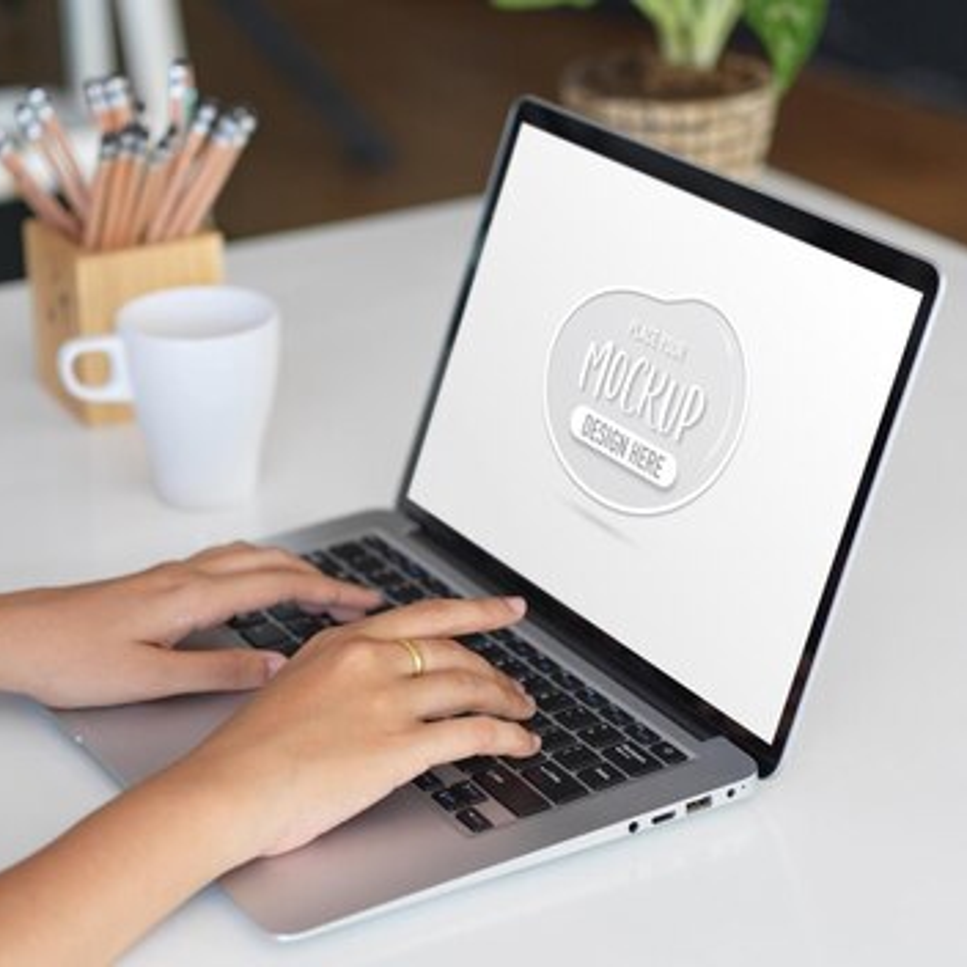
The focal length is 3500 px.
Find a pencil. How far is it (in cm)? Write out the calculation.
Pixel: (182, 171)
Edges: (152, 240), (210, 100)
Span in the image = √((210 − 152)² + (240 − 100)²) = 152 px
Physical span ≈ 7.4 cm
Depth = focal length × physical span ÷ span in the image = 3500 × 7.4 ÷ 152 = 170.4 cm
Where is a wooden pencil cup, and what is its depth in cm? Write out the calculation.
Pixel: (100, 295)
Edges: (37, 350), (218, 232)
Span in the image = √((218 − 37)² + (350 − 232)²) = 216 px
Physical span ≈ 10.6 cm
Depth = focal length × physical span ÷ span in the image = 3500 × 10.6 ÷ 216 = 171.8 cm
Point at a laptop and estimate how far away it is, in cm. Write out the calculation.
Pixel: (600, 512)
Edges: (311, 932), (789, 207)
Span in the image = √((789 − 311)² + (932 − 207)²) = 868 px
Physical span ≈ 35.3 cm
Depth = focal length × physical span ÷ span in the image = 3500 × 35.3 ÷ 868 = 142.3 cm
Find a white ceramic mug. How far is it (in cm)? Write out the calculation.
Pixel: (190, 385)
Edges: (160, 292), (229, 501)
Span in the image = √((229 − 160)² + (501 − 292)²) = 220 px
Physical span ≈ 10.1 cm
Depth = focal length × physical span ÷ span in the image = 3500 × 10.1 ÷ 220 = 160.7 cm
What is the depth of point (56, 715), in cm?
143.1
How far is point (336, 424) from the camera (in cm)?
171.5
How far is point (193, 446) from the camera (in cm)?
159.9
